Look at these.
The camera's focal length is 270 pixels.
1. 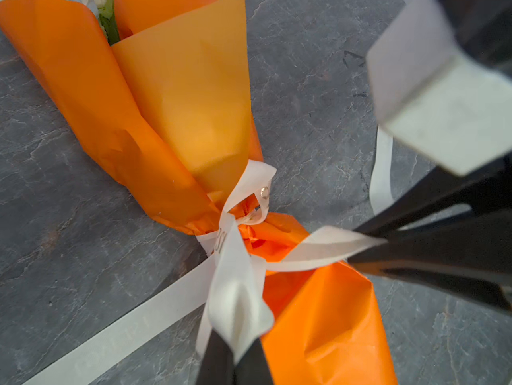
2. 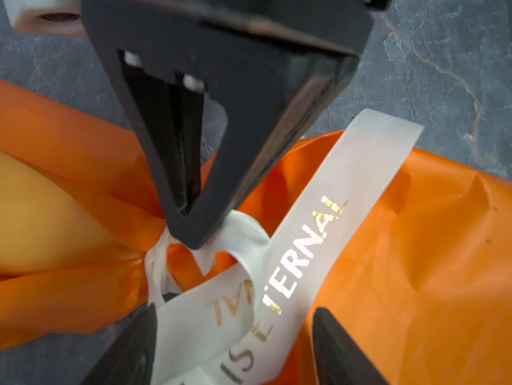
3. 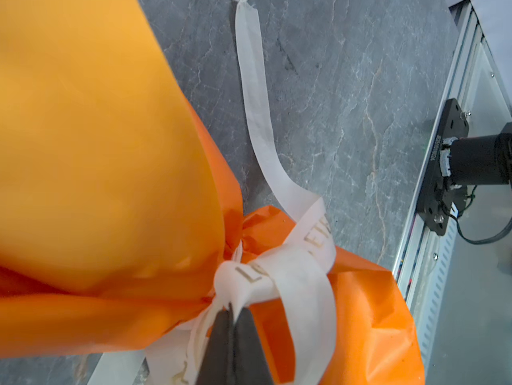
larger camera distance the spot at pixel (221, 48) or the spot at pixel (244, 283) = The spot at pixel (221, 48).
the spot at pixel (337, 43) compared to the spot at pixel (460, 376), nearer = The spot at pixel (337, 43).
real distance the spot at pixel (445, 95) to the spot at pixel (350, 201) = 28.7 centimetres.
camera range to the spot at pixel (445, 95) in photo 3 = 44.4 centimetres.
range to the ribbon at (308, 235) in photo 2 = 11.6 centimetres.
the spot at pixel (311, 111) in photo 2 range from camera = 7.4 centimetres.
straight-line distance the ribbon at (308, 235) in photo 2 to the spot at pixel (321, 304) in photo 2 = 2.5 centimetres.
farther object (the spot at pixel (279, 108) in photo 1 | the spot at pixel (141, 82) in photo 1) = The spot at pixel (279, 108) in photo 1.
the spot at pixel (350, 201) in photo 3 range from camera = 29.6 centimetres.
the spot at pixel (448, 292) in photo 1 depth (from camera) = 14.2 centimetres.
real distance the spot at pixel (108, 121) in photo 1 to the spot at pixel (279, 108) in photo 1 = 21.6 centimetres.
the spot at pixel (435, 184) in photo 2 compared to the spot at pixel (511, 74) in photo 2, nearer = The spot at pixel (435, 184) in photo 2.
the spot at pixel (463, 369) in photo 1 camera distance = 33.1 centimetres.
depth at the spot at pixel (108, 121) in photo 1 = 18.5 centimetres.
